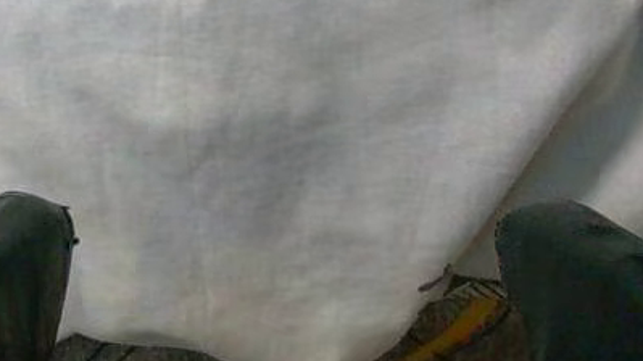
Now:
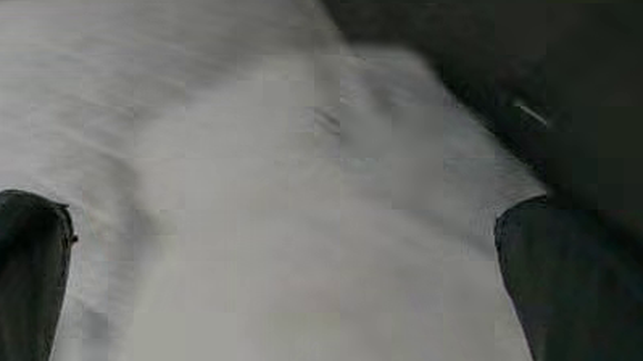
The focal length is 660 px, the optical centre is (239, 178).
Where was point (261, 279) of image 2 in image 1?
out of view
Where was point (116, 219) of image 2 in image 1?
out of view
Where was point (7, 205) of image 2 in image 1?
on the gripper
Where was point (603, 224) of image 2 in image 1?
on the gripper
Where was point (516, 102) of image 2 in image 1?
out of view
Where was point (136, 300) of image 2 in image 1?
out of view
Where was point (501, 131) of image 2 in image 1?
out of view
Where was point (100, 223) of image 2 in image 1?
out of view
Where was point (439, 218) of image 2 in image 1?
out of view
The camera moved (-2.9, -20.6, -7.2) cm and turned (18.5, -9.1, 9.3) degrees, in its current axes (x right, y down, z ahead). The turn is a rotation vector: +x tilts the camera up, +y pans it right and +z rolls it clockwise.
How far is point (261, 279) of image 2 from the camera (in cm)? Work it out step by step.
Same point in image 1: out of view, so can't triangulate
Depth by eye ≈ 38.5 cm
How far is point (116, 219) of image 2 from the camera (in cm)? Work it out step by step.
Same point in image 1: out of view, so can't triangulate
Depth by eye ≈ 72.0 cm
